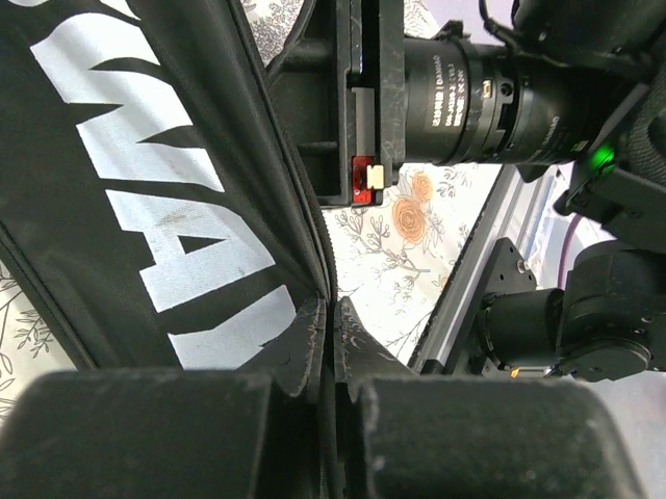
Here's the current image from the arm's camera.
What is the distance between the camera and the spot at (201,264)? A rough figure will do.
About 16 cm
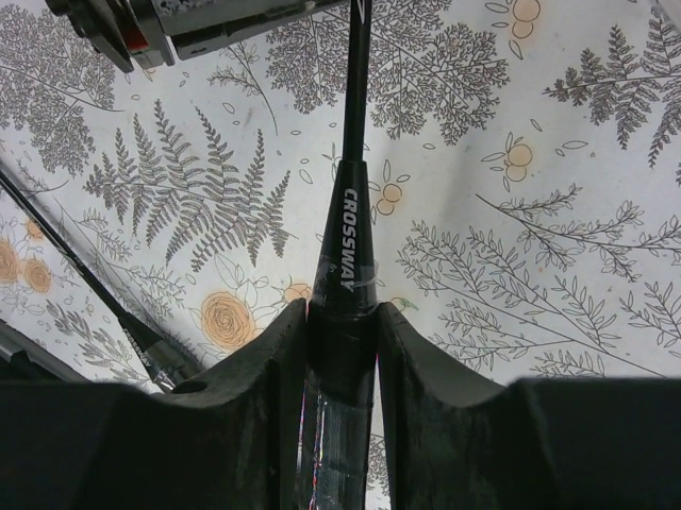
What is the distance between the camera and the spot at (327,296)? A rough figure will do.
About 12 cm
